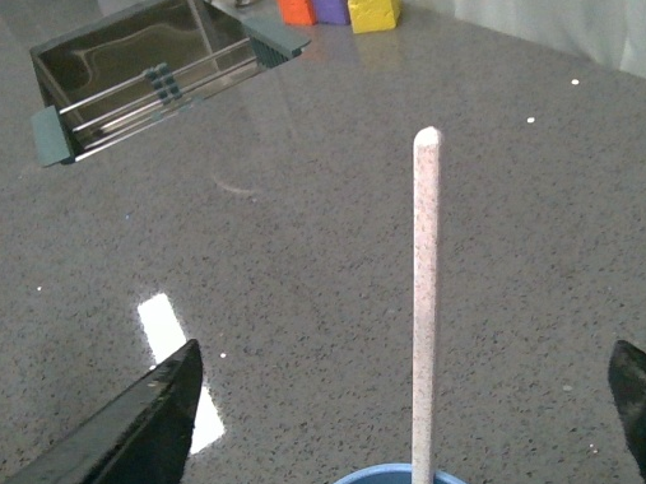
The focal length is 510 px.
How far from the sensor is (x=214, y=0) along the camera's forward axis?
0.914 m

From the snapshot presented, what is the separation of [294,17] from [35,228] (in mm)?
460

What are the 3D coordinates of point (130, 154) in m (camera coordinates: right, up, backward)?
(-0.224, 0.102, -0.606)

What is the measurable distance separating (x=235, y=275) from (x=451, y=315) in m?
0.177

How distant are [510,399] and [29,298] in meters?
0.407

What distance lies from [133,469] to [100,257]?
43.7 cm

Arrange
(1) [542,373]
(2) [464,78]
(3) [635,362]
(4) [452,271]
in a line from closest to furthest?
(3) [635,362] < (1) [542,373] < (4) [452,271] < (2) [464,78]

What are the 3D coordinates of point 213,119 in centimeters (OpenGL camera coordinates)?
(-13.1, 14.8, -61.7)

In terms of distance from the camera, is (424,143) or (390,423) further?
(390,423)

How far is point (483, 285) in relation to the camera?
1.125 ft

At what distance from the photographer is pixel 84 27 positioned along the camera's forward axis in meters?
1.016

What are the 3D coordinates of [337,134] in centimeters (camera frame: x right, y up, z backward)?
(1.5, 11.1, -52.5)

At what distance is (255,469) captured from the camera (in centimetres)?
29.2

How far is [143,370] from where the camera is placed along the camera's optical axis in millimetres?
367

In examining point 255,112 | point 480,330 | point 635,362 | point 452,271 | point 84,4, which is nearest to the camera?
point 635,362

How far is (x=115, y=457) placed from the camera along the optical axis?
0.073 meters

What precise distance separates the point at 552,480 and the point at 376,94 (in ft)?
1.402

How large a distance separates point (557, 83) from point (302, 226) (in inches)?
11.61

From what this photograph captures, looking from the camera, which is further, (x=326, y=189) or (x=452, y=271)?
(x=326, y=189)

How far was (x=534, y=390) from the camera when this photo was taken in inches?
11.04

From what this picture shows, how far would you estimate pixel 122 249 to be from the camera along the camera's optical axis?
47.8cm

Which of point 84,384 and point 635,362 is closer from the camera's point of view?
point 635,362

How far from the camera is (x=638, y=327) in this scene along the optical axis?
288mm
